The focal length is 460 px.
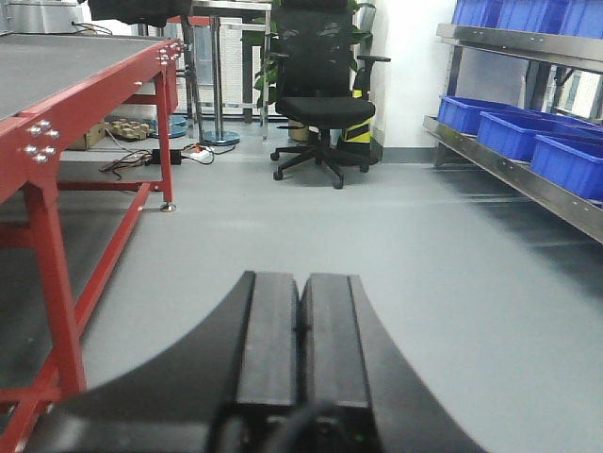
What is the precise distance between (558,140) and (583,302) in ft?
2.198

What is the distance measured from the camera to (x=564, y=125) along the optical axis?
2.297 m

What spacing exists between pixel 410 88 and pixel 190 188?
59.87 inches

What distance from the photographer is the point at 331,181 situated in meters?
2.752

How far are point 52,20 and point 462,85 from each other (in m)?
2.375

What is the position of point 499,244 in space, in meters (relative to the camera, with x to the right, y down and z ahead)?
(0.927, 0.177, 2.083)

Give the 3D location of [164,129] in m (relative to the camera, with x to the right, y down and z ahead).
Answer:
(-0.591, -0.351, 2.168)

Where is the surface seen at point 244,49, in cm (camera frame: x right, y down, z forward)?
(-38.7, -128.0, 384.0)

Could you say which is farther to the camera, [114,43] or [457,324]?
[114,43]

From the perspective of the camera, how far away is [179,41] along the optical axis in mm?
2510

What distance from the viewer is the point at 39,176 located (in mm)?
812

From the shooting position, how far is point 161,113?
214.0 centimetres

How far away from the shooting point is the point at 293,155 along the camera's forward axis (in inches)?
126.14

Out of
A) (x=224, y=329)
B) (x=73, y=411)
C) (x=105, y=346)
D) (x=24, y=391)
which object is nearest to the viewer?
(x=73, y=411)

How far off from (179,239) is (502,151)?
60.68 inches

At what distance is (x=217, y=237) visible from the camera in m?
2.056

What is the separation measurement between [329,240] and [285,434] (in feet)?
6.622

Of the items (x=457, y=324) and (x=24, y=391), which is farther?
(x=457, y=324)

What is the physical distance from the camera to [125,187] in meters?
2.282

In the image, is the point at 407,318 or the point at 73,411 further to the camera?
the point at 407,318

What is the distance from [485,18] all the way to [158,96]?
1645 millimetres

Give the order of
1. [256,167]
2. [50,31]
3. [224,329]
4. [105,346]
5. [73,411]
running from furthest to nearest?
[256,167]
[50,31]
[105,346]
[224,329]
[73,411]

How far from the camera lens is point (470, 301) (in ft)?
5.512
